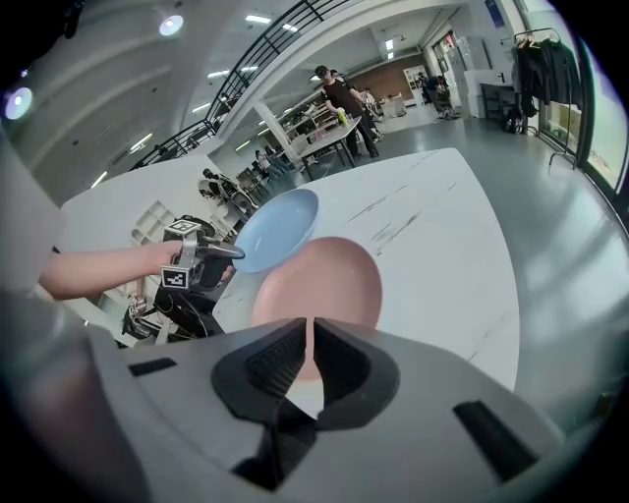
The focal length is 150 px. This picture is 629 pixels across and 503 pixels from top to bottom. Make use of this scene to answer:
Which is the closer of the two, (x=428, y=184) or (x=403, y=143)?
(x=428, y=184)

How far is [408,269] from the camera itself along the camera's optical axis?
21.7cm

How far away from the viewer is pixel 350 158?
1.382 meters

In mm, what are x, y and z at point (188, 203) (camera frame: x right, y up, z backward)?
(-2908, 1028, -2787)

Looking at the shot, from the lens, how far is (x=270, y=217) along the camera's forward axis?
0.431m

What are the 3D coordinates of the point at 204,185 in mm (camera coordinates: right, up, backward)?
(-2720, 1580, -3091)

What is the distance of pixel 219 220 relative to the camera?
321.3cm

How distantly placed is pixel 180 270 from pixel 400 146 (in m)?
3.201

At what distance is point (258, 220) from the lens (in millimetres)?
433

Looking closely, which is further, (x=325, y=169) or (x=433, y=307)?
(x=325, y=169)

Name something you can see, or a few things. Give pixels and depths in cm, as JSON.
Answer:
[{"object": "table", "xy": [442, 226], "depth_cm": 22.1}, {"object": "pink plate", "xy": [318, 284], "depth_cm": 28.5}]

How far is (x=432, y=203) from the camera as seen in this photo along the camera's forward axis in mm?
260

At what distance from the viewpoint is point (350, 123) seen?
1.562 meters

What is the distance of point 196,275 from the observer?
261 mm

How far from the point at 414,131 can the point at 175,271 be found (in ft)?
13.395

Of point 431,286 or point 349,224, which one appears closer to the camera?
point 431,286

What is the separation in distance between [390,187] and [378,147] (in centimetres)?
302.4

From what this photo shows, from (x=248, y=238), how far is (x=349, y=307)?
0.333 metres
